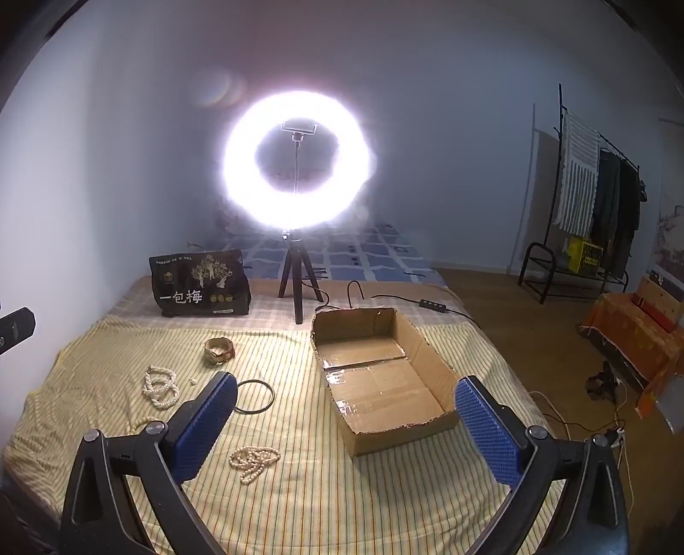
(1) Does the gap between the lens and the cardboard box at pixel (384, 376) exceed 100cm?
Solution: nope
(2) Does the gap between the lens and point (437, 355) exceed 60cm?
Solution: nope
(3) Does the gap between the lens and point (484, 98) exceed 300cm?
Solution: nope
(4) Does the gap between the lens and point (342, 198) exceed 20cm?
Solution: yep
(5) Does the gap between the lens and point (228, 285) exceed 120cm?
Solution: nope
(6) Does the gap between the lens and point (263, 124) exceed 24cm?
Solution: yep
(7) The cardboard box at pixel (384, 376) from point (228, 285), distance? Give it in centimeters.
Solution: about 37.8cm
